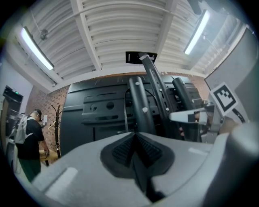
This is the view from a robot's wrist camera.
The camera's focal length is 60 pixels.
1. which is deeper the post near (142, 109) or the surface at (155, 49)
surface at (155, 49)
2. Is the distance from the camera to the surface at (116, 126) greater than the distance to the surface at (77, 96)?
No.
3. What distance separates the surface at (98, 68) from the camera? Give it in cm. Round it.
128
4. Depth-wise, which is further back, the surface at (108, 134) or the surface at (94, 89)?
surface at (94, 89)
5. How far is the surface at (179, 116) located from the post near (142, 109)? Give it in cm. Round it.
10
